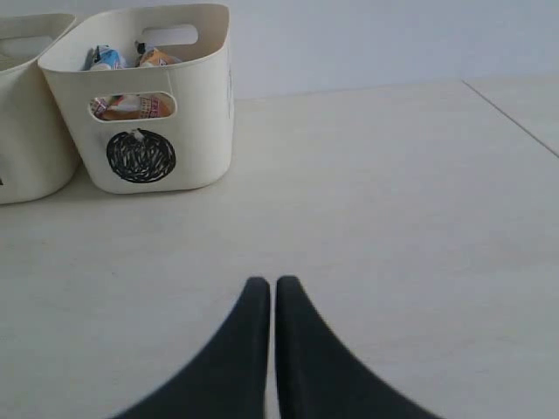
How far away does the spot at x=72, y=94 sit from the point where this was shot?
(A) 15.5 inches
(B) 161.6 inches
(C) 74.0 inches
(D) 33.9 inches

A

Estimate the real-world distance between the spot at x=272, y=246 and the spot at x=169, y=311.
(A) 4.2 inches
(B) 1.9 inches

A

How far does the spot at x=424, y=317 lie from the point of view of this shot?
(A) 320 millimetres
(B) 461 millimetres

A

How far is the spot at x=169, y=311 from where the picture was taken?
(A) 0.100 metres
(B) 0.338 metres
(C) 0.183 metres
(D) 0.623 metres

B

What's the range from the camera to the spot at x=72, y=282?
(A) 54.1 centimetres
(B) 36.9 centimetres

B

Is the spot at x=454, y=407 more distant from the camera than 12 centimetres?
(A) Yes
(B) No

A

